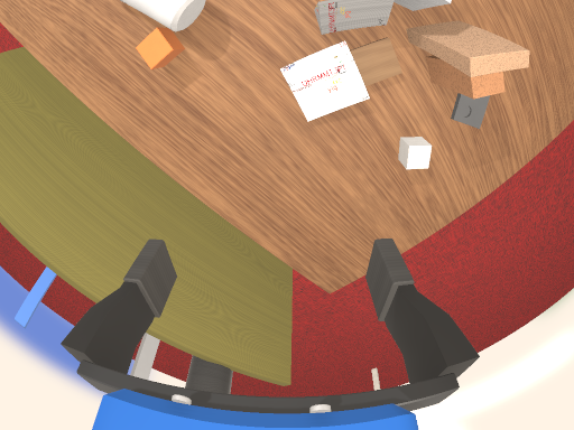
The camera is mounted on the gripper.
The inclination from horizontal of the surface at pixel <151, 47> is 0 degrees.
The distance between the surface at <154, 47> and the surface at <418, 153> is 0.334 m.
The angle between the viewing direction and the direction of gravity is 37 degrees.
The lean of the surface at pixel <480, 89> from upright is 90 degrees.
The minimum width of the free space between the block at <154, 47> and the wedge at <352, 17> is 0.155 m.
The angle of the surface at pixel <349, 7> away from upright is 31 degrees.
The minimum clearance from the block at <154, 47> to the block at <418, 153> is 0.292 m.
